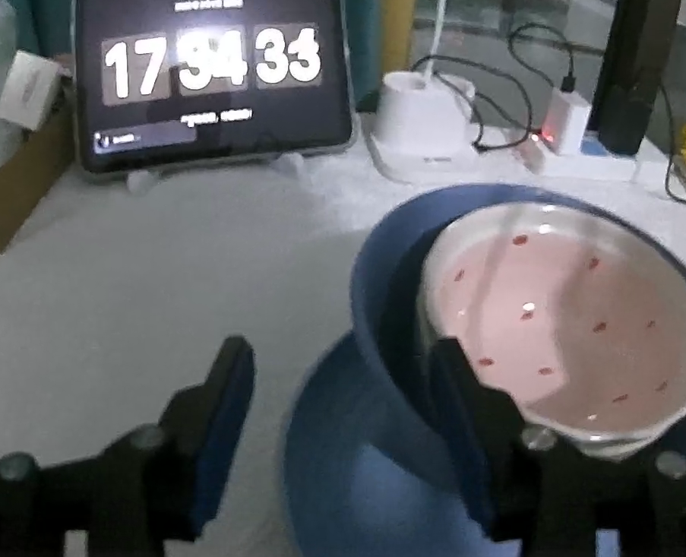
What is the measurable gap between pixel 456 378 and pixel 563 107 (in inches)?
15.34

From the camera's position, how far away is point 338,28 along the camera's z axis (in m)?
0.379

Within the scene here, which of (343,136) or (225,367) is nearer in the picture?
(225,367)

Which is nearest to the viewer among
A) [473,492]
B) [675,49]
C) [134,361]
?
[473,492]

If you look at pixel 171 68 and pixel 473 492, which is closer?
pixel 473 492

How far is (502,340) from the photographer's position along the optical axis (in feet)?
0.670

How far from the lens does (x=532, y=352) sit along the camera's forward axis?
201mm

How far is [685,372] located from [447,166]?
0.309 metres

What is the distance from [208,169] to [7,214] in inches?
7.07

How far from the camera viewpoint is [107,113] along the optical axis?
13.19 inches

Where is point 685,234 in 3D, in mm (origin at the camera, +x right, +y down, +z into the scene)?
(341, -35, 371)

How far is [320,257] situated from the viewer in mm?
318

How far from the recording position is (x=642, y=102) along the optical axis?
0.387m

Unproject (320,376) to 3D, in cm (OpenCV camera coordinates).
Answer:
(-1.0, 4.3, 20.2)

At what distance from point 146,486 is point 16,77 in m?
0.316

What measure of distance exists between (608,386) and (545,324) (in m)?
0.051

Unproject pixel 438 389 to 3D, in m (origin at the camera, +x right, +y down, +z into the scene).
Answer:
(0.023, 0.027, 0.109)

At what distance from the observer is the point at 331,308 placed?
0.286 metres

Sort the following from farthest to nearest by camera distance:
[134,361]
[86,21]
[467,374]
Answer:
[86,21]
[134,361]
[467,374]

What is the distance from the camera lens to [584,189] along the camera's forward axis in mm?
414

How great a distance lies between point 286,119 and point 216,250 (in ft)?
0.473

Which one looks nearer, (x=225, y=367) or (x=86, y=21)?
(x=225, y=367)

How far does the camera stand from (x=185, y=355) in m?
0.250
